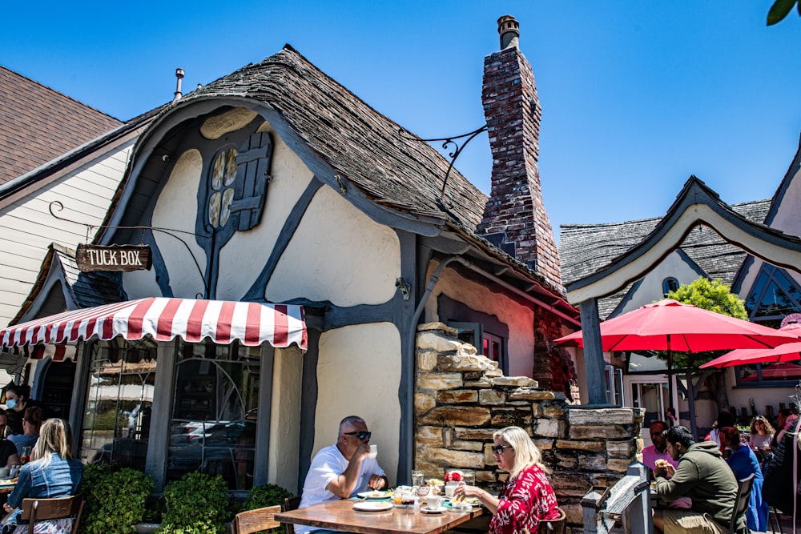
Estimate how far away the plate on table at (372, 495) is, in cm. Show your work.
Opposite edges: (356, 495), (392, 494)
True size ≈ 27.3 cm
Size in pixels = √((392 - 356)² + (495 - 494)²) = 36 px
Focal length ≈ 600 px
Distance from the camera = focal length × true size / size in pixels = 600 × 27.3 / 36 = 455.0 cm
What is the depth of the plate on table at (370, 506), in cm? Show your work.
Opposite edges: (352, 506), (393, 506)
True size ≈ 28.2 cm
Size in pixels = 393 - 352 = 41 px
Distance from the camera = focal length × true size / size in pixels = 600 × 28.2 / 41 = 412.7 cm
